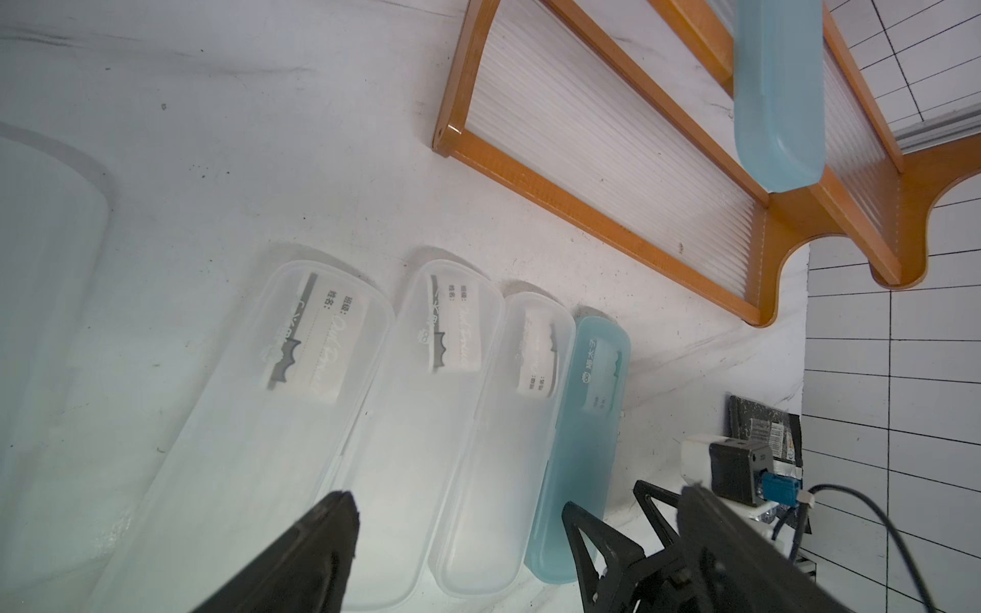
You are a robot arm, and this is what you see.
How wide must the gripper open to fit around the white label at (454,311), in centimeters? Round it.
Around 4 cm
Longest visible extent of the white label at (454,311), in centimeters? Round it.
Around 7 cm
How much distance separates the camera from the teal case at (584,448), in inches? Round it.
Around 12 in
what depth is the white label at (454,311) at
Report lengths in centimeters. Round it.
Around 27 cm
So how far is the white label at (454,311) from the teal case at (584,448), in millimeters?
Around 169 mm
